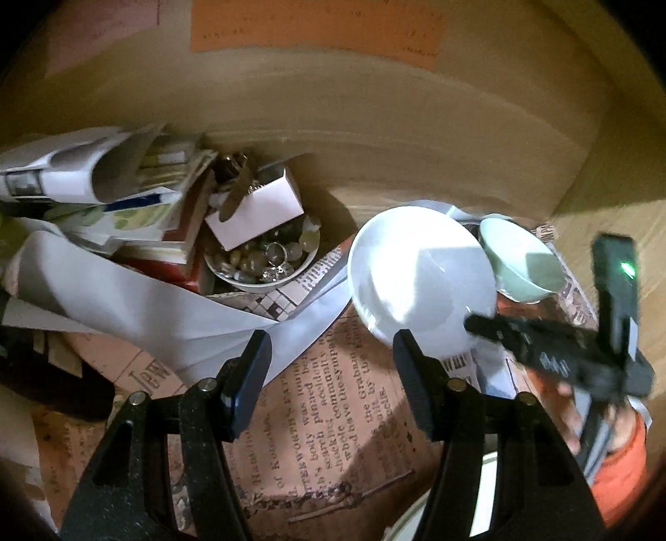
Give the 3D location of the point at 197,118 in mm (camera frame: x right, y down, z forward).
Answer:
(-120, -133, 175)

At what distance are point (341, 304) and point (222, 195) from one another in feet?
0.454

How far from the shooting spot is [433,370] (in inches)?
3.27

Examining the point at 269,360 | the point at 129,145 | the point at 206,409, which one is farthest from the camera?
the point at 129,145

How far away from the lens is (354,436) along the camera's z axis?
0.165 meters

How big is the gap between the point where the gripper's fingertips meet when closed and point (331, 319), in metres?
0.089

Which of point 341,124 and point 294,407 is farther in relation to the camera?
point 341,124

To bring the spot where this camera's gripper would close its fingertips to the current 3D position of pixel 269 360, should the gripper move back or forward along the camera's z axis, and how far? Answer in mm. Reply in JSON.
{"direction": "back", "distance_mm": 23}

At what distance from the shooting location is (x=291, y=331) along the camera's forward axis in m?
0.205

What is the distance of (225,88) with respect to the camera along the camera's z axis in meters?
0.161

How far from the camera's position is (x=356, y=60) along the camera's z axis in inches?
6.25

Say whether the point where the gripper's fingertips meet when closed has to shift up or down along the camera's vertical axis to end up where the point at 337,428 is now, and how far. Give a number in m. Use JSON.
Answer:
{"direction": "down", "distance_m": 0.088}

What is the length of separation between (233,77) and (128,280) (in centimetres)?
17.5

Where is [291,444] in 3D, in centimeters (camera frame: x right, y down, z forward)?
(-3.0, 13.1, 15.5)

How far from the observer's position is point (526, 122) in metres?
0.200

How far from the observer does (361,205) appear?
0.941 feet

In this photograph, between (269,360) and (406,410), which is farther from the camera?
(406,410)

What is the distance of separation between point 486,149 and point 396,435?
1.011 feet

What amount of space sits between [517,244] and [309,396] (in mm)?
345

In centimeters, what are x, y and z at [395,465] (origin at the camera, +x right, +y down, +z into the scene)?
(4.8, 15.1, 14.8)

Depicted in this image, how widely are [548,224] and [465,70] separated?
1.047ft

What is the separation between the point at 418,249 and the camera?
255 mm

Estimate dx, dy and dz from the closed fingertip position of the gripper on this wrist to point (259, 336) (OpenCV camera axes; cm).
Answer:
(-3.1, -0.5, -2.5)

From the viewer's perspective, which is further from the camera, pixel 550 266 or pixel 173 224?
pixel 550 266

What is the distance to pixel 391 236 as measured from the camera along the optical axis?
0.797ft

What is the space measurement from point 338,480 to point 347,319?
141mm

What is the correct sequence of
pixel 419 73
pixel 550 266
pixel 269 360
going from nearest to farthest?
pixel 269 360 < pixel 419 73 < pixel 550 266
